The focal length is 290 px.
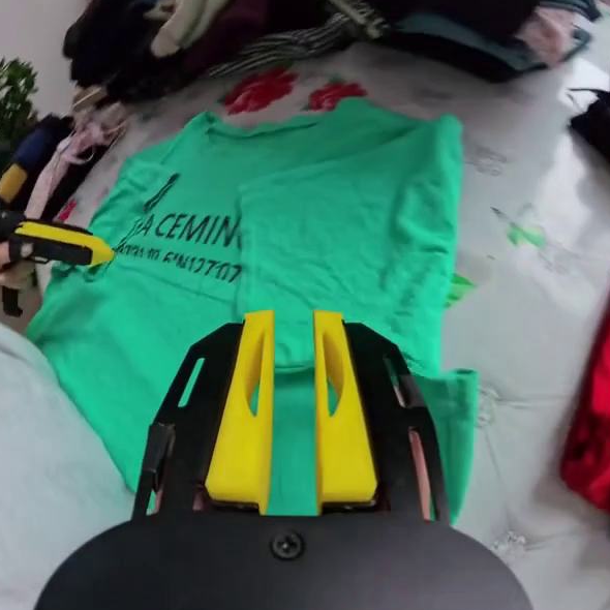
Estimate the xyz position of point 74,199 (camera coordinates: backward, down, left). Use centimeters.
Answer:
(-52.8, -26.3, 53.7)

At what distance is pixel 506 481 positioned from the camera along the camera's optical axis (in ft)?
0.502

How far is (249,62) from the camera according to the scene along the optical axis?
0.426 metres

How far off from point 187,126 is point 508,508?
591 millimetres

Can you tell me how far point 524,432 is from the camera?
0.525 feet

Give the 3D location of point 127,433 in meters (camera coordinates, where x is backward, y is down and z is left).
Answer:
(-0.245, 0.132, 0.182)

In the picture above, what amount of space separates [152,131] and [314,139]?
0.407m

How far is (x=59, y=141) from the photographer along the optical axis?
1.518 ft

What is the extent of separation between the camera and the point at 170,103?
507mm

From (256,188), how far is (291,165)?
1.77 inches

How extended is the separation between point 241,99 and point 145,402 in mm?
469

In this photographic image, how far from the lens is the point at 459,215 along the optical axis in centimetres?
23.0

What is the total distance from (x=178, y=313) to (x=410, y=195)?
248mm

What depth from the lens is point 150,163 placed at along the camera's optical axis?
0.399 m

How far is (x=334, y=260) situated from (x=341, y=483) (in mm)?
200

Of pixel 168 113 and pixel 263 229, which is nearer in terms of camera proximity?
pixel 263 229

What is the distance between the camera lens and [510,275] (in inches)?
7.86

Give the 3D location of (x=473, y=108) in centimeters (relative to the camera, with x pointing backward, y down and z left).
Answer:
(-26.4, -22.7, -19.8)

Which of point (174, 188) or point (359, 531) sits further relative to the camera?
point (174, 188)

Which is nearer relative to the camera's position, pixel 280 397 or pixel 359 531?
pixel 359 531

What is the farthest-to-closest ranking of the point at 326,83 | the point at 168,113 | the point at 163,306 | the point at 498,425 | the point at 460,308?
the point at 168,113 > the point at 326,83 > the point at 163,306 > the point at 460,308 > the point at 498,425

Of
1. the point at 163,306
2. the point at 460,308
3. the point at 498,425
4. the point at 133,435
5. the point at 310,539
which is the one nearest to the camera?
the point at 310,539

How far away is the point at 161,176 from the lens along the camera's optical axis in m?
0.377
